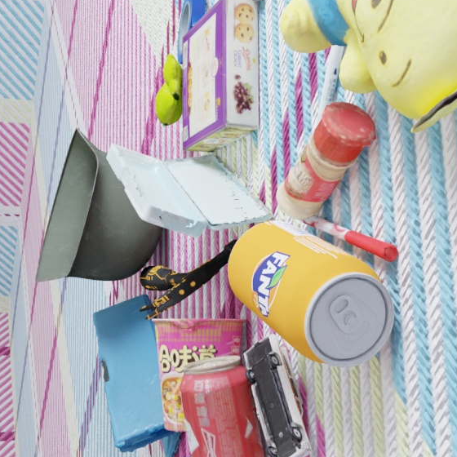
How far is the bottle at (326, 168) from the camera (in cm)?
59.4
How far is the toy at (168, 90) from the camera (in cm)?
94.1
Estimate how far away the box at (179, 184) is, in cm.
78.8
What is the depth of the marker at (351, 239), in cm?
59.0
